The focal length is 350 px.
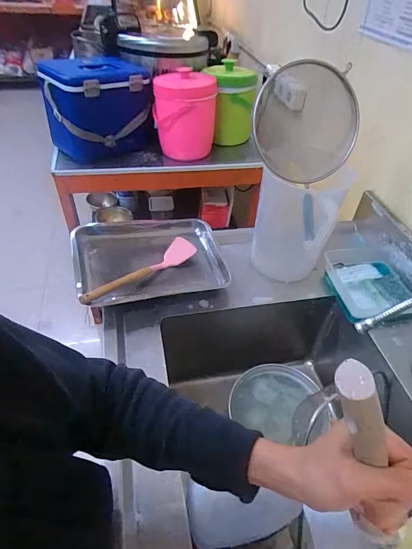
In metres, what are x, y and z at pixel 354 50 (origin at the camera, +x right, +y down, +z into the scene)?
(0.408, -0.615, 0.961)

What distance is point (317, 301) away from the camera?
0.848 m

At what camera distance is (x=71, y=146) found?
45.13 inches

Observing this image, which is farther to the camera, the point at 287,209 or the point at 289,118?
the point at 289,118

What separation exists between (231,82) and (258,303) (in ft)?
2.823

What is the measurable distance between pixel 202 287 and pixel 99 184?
2.093 feet

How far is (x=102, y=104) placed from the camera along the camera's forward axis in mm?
1076

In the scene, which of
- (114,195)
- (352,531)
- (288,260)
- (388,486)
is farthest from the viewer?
(114,195)

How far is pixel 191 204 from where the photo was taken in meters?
2.116

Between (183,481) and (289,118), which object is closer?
(183,481)

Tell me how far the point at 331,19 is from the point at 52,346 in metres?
1.287

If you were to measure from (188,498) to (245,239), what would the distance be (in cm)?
62.8

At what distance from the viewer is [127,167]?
1.174 m

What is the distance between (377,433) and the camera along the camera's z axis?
234 mm

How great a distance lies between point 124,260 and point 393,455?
0.708 meters

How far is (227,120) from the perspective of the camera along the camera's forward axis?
52.26 inches

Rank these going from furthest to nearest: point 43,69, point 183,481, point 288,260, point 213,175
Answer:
1. point 213,175
2. point 43,69
3. point 288,260
4. point 183,481

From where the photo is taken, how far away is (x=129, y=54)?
123.5 cm

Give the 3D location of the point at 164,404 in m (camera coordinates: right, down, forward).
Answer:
(-0.043, 0.132, 0.356)

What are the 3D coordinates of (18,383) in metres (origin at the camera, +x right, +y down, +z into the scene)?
(-0.187, 0.108, 0.348)

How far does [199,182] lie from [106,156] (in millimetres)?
343

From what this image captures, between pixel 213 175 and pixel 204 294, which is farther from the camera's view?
pixel 213 175

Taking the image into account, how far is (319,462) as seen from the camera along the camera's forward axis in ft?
0.850
